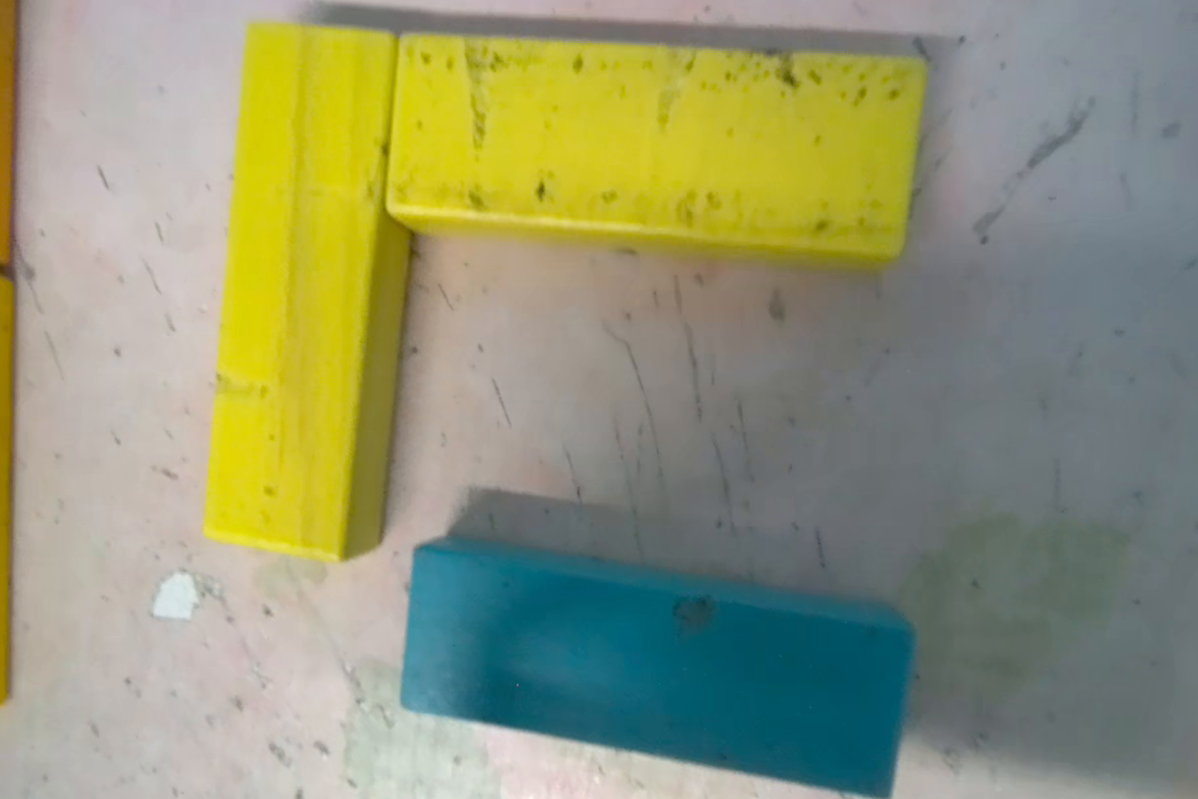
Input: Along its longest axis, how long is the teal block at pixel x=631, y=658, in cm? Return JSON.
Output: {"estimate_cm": 8.8}
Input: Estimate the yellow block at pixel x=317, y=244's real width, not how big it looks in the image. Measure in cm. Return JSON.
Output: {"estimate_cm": 3.2}
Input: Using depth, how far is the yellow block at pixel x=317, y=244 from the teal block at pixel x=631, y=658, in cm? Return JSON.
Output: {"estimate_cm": 9.1}
